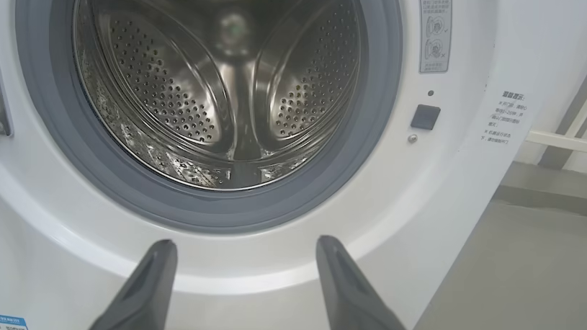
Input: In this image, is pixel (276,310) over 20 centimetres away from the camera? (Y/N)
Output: Y
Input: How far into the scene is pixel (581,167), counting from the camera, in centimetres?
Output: about 147.2 centimetres
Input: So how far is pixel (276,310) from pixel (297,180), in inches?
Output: about 6.6 inches
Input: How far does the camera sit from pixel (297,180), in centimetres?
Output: about 37.2 centimetres
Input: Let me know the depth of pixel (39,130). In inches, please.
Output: about 11.9 inches
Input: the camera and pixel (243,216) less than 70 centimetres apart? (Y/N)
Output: Y
